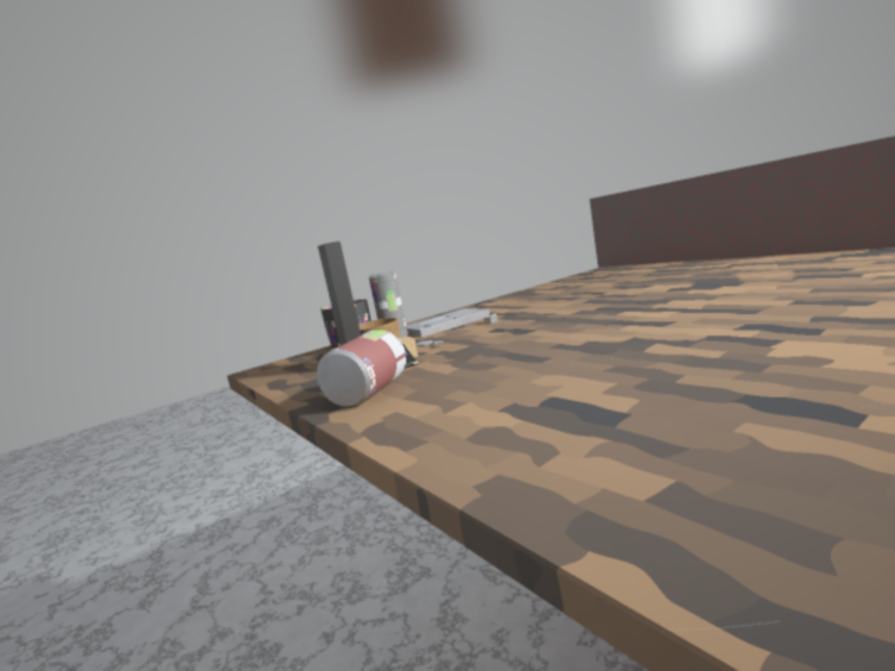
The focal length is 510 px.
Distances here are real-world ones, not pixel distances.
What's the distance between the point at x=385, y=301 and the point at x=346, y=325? 16.5 cm
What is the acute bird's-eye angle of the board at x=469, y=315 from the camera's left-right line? 33 degrees
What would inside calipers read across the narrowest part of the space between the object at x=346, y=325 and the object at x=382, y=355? 11.0 cm
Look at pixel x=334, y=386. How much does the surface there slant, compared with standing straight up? 0 degrees
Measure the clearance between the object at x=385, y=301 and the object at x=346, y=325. 9.8 cm
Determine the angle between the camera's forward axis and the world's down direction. 79 degrees
